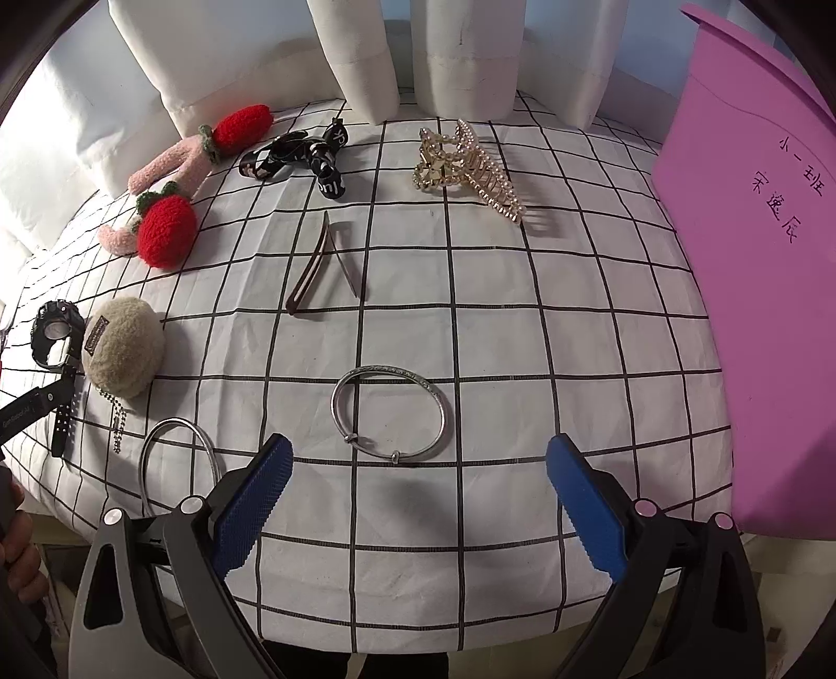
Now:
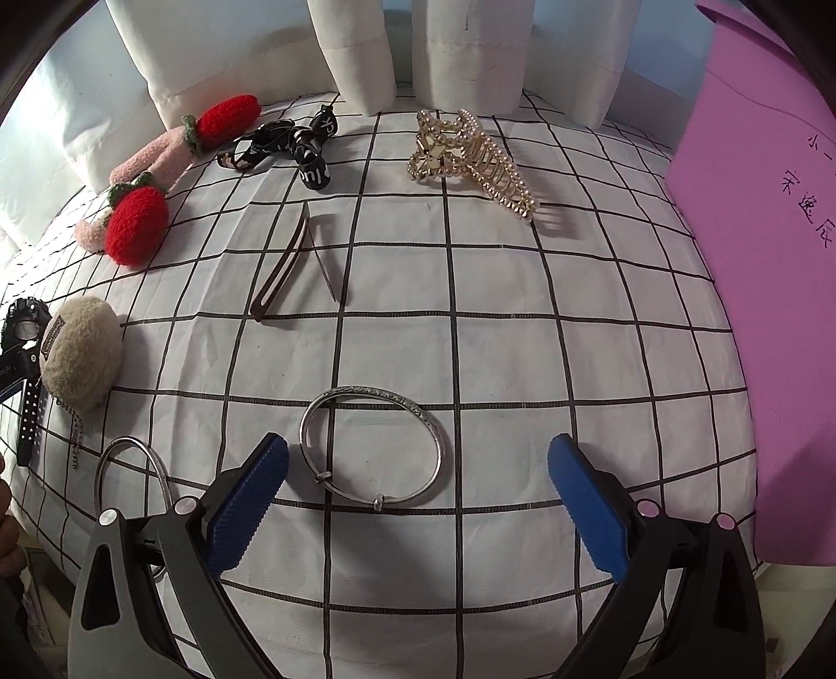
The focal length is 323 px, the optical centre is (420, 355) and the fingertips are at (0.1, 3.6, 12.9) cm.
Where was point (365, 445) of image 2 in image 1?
[384, 412]
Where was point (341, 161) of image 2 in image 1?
[353, 171]
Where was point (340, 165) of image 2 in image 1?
[352, 174]
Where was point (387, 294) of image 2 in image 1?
[399, 290]
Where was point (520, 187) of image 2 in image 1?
[509, 196]
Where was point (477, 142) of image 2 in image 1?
[472, 155]
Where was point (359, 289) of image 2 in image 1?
[376, 286]
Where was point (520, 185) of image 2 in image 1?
[510, 193]
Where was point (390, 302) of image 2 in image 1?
[402, 297]
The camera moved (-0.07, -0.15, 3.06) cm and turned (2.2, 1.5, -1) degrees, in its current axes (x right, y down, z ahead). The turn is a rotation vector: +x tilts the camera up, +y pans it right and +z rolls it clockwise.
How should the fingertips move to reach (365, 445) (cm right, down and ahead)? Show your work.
Same point in image 1: (384, 412)
Lens distortion: too large to triangulate
Depth ≈ 11.2 cm
Right of the camera = (x − centre x) × depth ÷ focal length = (365 − 420) × 11.2 ÷ 323 = -1.9 cm
Down from the camera = (y − centre y) × depth ÷ focal length = (445 − 355) × 11.2 ÷ 323 = 3.1 cm
Offset = (right, down, depth) − fingertips = (-1.9, 3.1, 11.2) − (0.1, 3.6, 12.9) = (-2.0, -0.5, -1.7) cm
Would closing now pinch that exact spot? maybe
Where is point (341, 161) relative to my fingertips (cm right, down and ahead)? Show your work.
Same point in image 1: (353, 171)
Lens distortion: too large to triangulate
Depth ≈ 17.7 cm
Right of the camera ≈ -5.1 cm
Down from the camera ≈ -12.6 cm
Offset = (right, down, depth) − fingertips = (-5.1, -12.6, 17.7) − (0.1, 3.6, 12.9) = (-5.2, -16.2, 4.8) cm
Would closing now pinch that exact spot? no
